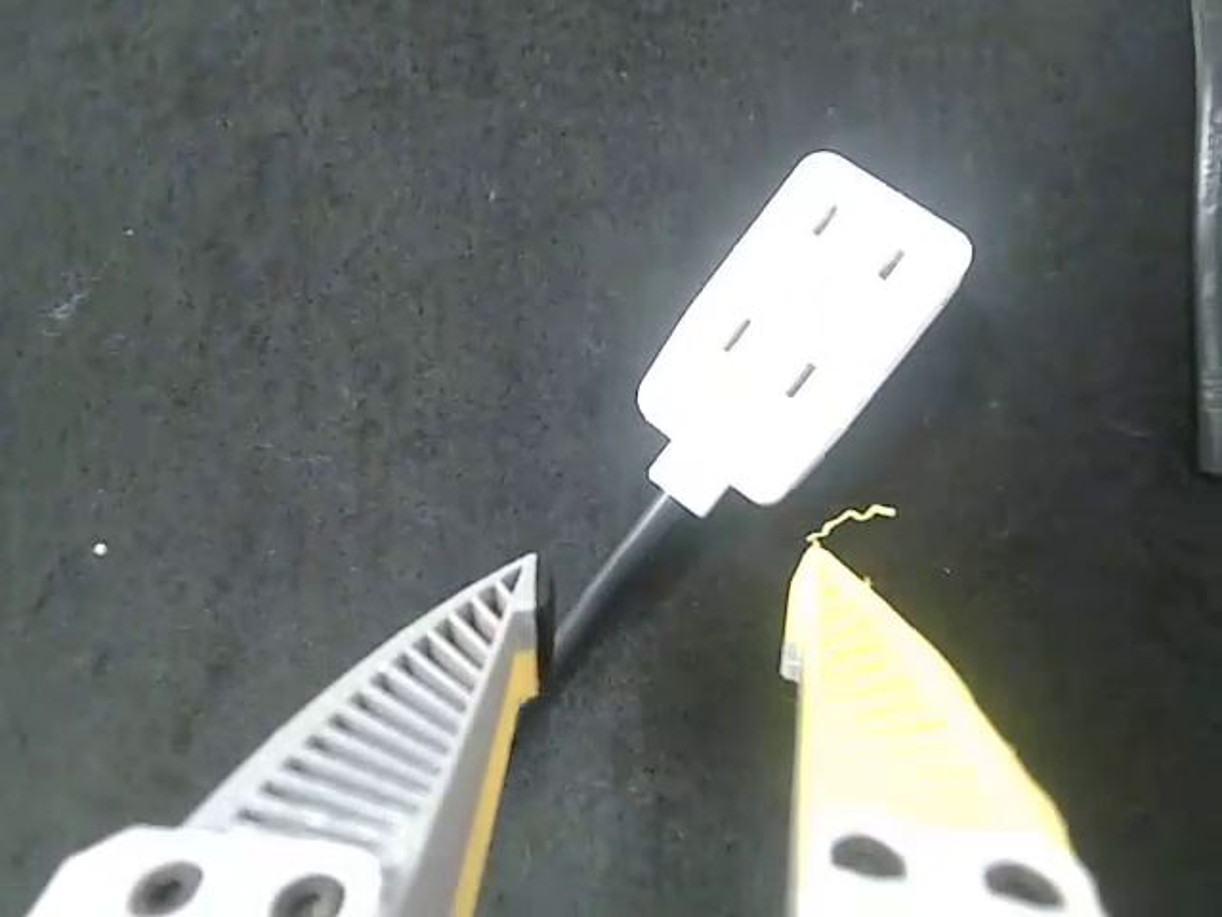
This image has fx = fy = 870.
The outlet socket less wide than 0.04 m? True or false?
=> True.
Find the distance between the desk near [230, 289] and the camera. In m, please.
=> 0.172 m.
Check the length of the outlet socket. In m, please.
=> 0.056 m.
